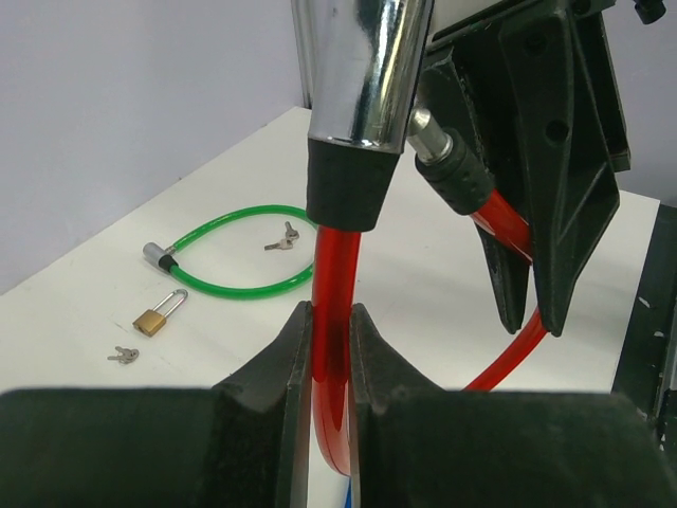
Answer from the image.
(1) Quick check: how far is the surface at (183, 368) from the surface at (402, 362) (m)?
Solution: 0.422 m
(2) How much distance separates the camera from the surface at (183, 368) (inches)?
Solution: 17.9 in
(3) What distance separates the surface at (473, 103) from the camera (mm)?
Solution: 171 mm
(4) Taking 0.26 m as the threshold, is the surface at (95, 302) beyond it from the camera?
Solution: Yes
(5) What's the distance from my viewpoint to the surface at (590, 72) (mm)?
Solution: 173 mm
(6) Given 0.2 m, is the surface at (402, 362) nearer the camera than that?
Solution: Yes
